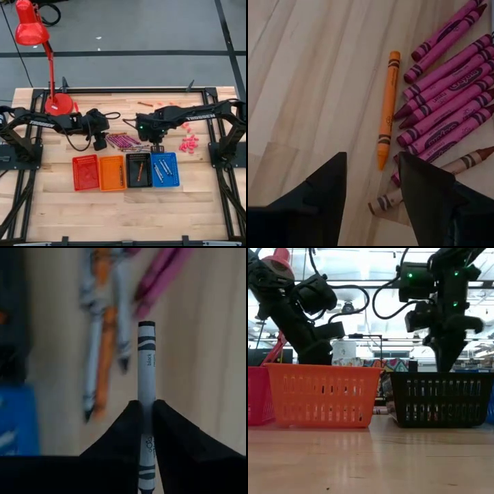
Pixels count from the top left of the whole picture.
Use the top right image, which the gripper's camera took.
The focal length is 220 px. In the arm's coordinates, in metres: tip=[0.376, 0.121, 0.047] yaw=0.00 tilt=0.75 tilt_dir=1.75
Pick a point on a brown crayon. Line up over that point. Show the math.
Brown crayon: at (466, 162)
Going straight down, the gripper lands at: (382, 177)
Error right in the picture ≈ 0.054 m
Error up in the picture ≈ 0.007 m
Picture right, in the arm's axes = (cos(yaw), sin(yaw)) = (cos(0.00), sin(0.00)) = (1.000, 0.000)
Picture up, in the arm's axes = (-sin(yaw), cos(yaw)) = (0.000, 1.000)
Move = error right · picture right + error up · picture up = 0.054 · (1.000, 0.000) + 0.007 · (0.000, 1.000) = (0.054, 0.007) m
Goal = tip + move = (0.376, 0.121) + (0.054, 0.007) = (0.430, 0.128) m
Length of the move = √(0.054² + 0.007²) = 0.054 m
Already lined up (within 0.02 m)? 0.054 ≥ 0.02, so no
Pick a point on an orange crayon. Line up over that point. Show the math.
Orange crayon: at (387, 108)
Going straight down, the gripper lands at: (382, 177)
Error right in the picture ≈ 0.006 m
Error up in the picture ≈ 0.047 m
Picture right, in the arm's axes = (cos(yaw), sin(yaw)) = (cos(0.00), sin(0.00)) = (1.000, 0.000)
Picture up, in the arm's axes = (-sin(yaw), cos(yaw)) = (0.000, 1.000)
Move = error right · picture right + error up · picture up = 0.006 · (1.000, 0.000) + 0.047 · (0.000, 1.000) = (0.006, 0.047) m
Goal = tip + move = (0.376, 0.121) + (0.006, 0.047) = (0.382, 0.168) m
Length of the move = √(0.006² + 0.047²) = 0.047 m
Already lined up (within 0.02 m)? 0.047 ≥ 0.02, so no
